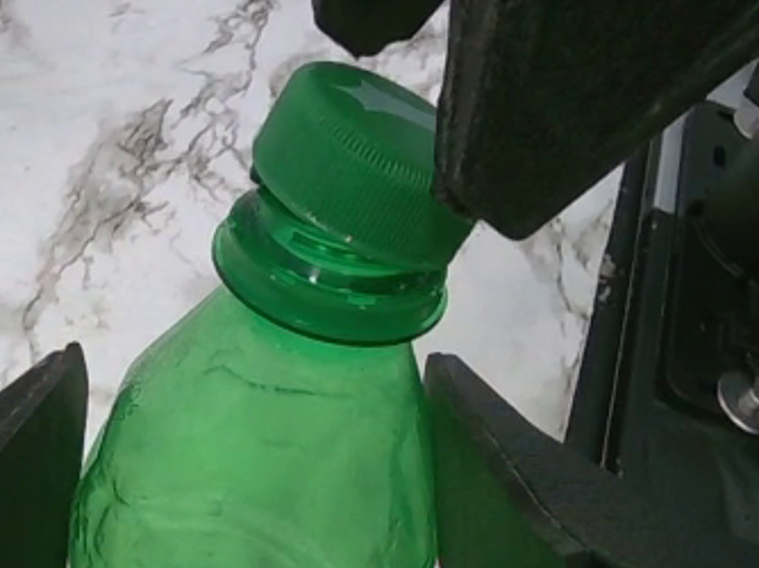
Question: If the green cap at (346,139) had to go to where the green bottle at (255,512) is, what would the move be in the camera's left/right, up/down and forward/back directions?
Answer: left by 11 millimetres, down by 47 millimetres and forward by 17 millimetres

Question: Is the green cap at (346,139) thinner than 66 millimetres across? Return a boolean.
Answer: true

